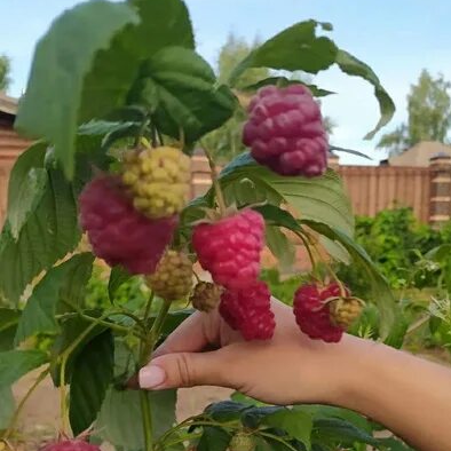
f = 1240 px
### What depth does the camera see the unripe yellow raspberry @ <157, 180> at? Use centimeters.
about 36 centimeters

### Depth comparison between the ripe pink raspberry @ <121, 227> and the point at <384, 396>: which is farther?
the point at <384, 396>

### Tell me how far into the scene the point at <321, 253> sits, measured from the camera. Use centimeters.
about 45 centimeters

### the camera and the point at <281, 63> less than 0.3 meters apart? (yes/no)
no

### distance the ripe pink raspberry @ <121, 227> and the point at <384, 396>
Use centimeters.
about 19 centimeters

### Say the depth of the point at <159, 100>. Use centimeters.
about 38 centimeters

